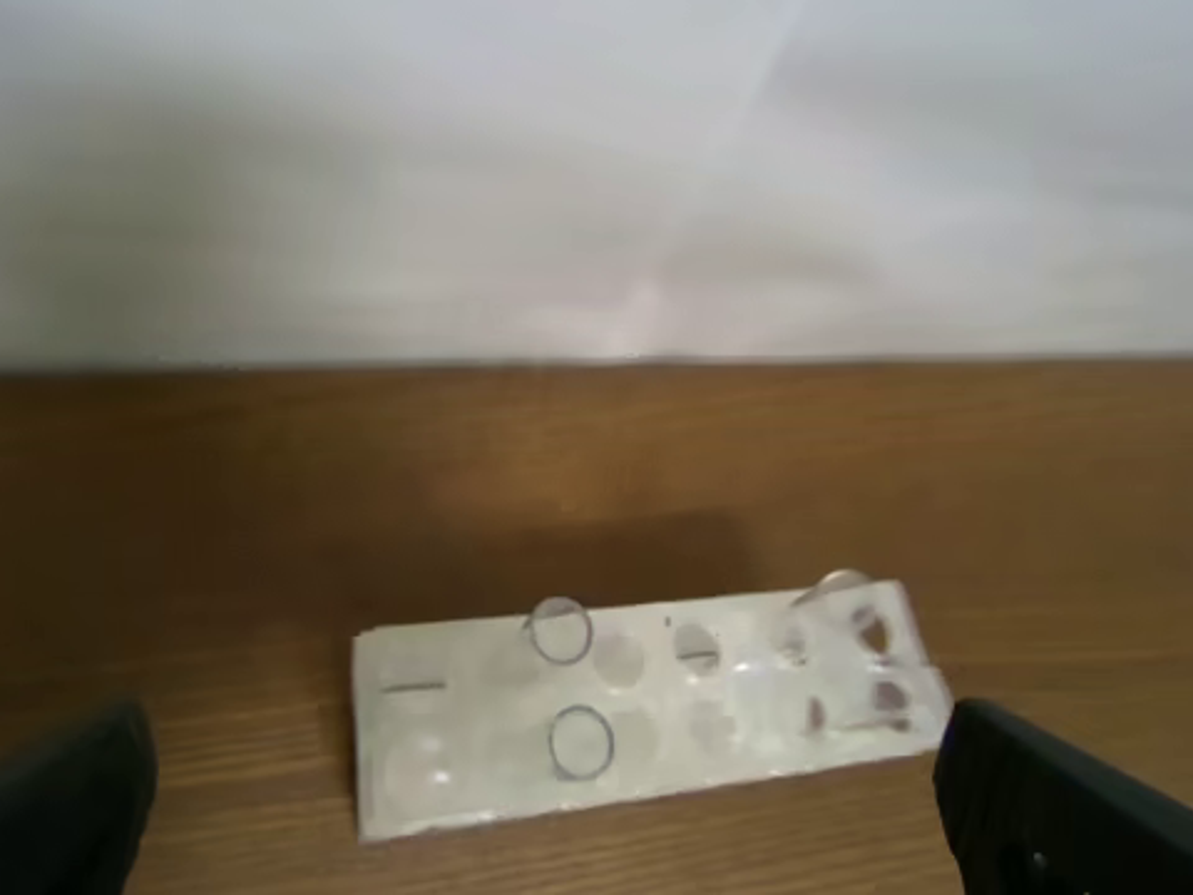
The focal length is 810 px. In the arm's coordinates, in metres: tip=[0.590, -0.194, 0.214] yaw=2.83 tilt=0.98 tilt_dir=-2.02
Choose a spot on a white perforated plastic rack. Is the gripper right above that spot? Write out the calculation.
White perforated plastic rack: pixel (565, 709)
Spot straight below the gripper: (414, 838)
Offset right in the image ≈ 0.032 m
Offset up in the image ≈ 0.030 m
Image right, in the arm's axes = (cos(yaw), sin(yaw)) = (cos(2.83), sin(2.83)) = (-0.952, 0.307)
Image up, in the arm's axes = (-sin(yaw), cos(yaw)) = (-0.307, -0.952)
Move = offset right × image right + offset up × image up = 0.032 × (-0.952, 0.307) + 0.030 × (-0.307, -0.952) = (-0.040, -0.019) m
New position = tip + move = (0.590, -0.194) + (-0.040, -0.019) = (0.550, -0.213) m
Distance to move = √((-0.040)² + (-0.019)²) = 0.044 m
Lined up (within 0.02 m)? 0.044 ≥ 0.02, so no
